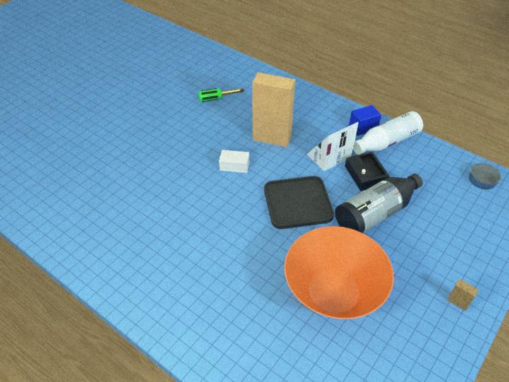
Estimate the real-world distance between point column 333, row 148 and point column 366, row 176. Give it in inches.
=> 3.5
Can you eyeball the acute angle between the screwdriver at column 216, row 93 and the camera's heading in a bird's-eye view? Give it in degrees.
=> 77
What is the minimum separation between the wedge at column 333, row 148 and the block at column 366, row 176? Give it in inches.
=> 0.5
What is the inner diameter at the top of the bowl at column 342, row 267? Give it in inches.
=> 6.9
